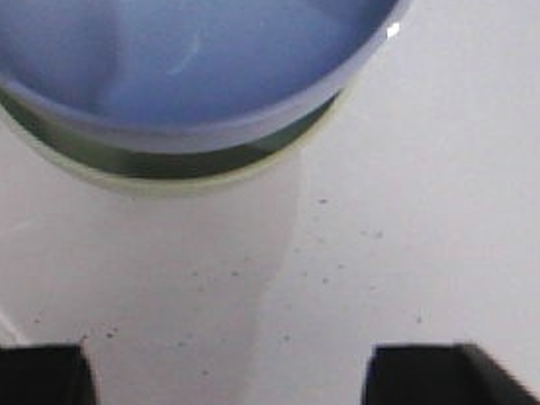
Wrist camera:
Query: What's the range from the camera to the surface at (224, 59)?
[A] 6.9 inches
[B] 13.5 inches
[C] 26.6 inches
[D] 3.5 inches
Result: [B] 13.5 inches
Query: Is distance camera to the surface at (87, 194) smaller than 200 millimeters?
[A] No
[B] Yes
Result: [A] No
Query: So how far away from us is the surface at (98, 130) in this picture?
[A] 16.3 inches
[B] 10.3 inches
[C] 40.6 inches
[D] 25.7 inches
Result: [B] 10.3 inches
